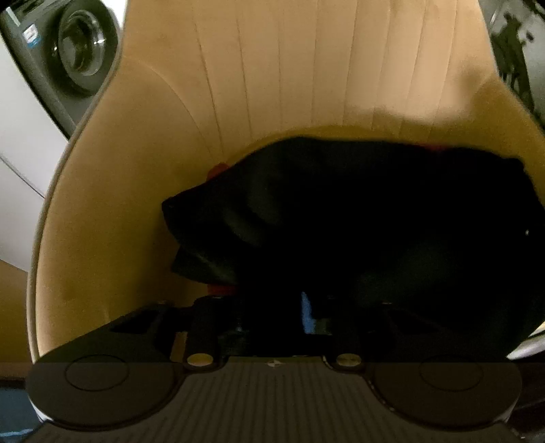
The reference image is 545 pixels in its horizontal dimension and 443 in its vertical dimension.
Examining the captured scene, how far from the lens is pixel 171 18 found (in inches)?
6.63

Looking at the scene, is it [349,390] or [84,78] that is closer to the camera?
[349,390]

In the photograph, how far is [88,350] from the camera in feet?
0.172

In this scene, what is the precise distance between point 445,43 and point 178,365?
1.290 feet

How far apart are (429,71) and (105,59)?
3.769ft

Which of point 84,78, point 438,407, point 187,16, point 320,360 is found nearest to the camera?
point 438,407

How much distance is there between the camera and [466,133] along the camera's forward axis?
254mm

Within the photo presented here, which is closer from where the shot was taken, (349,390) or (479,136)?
(349,390)

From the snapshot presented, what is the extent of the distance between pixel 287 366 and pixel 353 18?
1.045 feet

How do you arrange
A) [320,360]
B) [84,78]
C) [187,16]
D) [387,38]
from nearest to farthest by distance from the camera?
1. [320,360]
2. [187,16]
3. [387,38]
4. [84,78]

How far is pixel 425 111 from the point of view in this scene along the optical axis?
0.888 feet

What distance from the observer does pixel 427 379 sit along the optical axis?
0.046 meters

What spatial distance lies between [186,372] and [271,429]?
2.8cm

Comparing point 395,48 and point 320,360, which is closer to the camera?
point 320,360

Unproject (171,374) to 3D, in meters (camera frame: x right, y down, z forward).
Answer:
(-0.026, 0.037, 0.052)

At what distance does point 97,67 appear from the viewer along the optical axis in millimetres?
694

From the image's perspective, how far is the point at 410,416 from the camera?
37 mm

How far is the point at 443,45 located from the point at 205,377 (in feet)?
1.271

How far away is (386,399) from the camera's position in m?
0.043

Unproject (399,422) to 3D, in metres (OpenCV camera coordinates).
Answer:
(0.026, 0.041, 0.036)

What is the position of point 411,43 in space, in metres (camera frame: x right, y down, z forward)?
(0.168, -0.226, 0.218)

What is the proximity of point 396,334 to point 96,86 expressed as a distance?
1.162 m

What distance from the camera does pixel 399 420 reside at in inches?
1.45
